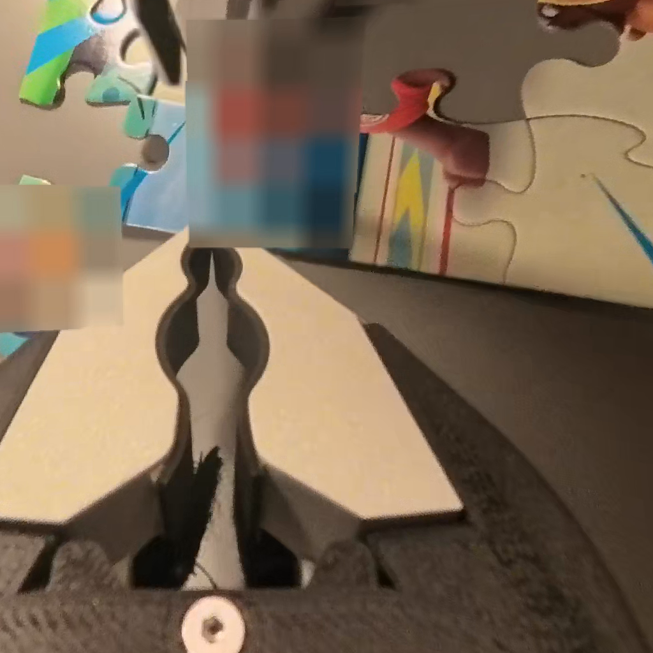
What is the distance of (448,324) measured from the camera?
141 mm

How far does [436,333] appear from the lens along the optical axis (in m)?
0.141

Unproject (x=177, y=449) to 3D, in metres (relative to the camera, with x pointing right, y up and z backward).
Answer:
(-0.021, -0.017, -0.071)

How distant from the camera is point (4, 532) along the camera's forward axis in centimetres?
5.9

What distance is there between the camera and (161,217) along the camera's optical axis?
0.517ft

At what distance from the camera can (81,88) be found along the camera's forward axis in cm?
17.0

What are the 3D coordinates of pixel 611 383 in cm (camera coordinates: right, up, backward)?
(6.2, -1.2, -13.4)

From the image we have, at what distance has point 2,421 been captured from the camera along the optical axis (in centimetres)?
6.9

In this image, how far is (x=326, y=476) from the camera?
0.238ft

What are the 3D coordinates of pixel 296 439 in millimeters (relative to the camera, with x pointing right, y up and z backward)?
(-5, -16, -77)

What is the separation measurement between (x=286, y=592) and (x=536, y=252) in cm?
11.0

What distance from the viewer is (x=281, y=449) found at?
75mm

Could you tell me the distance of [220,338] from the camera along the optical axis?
150mm
